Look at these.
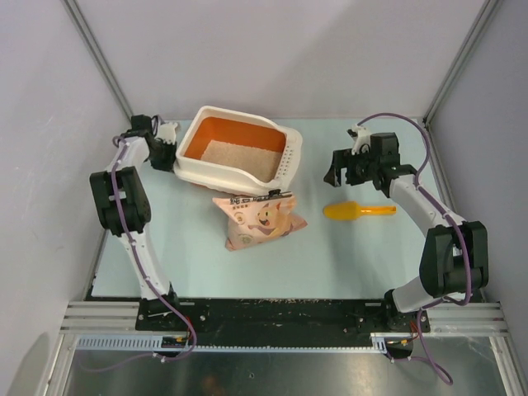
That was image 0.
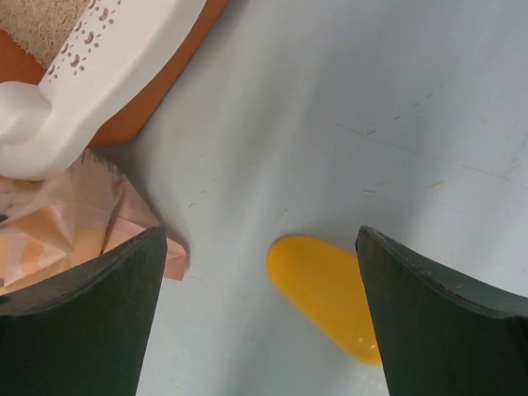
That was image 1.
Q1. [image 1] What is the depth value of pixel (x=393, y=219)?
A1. 26.0cm.

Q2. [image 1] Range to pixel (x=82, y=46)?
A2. 20.6cm.

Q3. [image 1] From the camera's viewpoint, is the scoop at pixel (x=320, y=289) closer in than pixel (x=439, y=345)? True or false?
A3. False.

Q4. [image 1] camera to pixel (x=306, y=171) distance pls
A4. 27.9cm.

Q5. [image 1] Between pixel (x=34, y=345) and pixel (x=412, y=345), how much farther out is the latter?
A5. 3.0cm.

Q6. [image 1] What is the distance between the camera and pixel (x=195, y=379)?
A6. 31.5cm.

